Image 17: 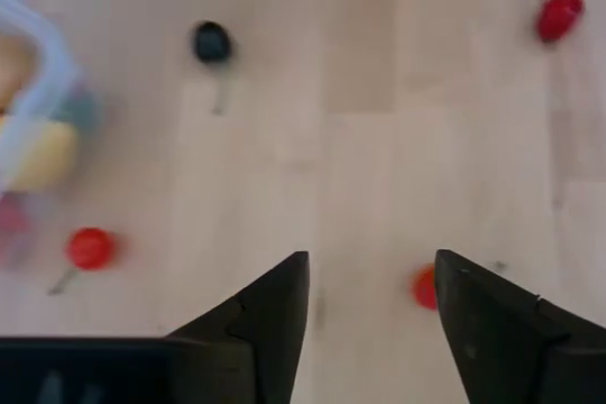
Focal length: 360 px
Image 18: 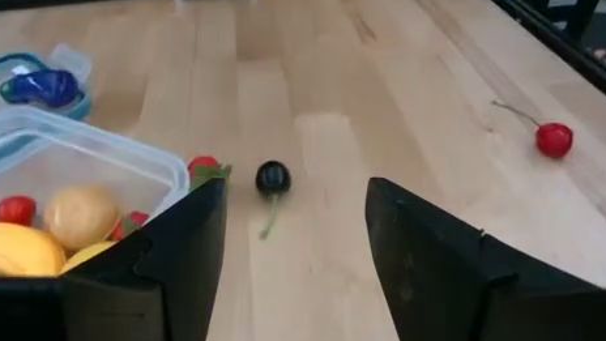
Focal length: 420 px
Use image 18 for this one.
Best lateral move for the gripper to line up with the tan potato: left.
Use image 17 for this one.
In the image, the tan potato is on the left.
